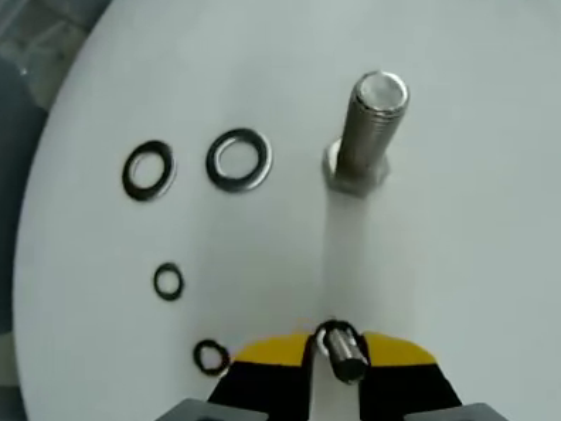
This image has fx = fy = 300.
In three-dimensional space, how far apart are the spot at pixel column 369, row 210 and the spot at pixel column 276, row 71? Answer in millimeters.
99 millimeters.
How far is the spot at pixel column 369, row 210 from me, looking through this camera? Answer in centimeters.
14.1 centimeters.
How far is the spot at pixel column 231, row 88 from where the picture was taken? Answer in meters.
0.168 meters.
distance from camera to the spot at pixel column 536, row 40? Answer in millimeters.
164 millimeters.
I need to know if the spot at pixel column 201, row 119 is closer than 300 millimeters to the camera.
Yes.
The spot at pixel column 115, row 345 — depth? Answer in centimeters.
13.6 centimeters.
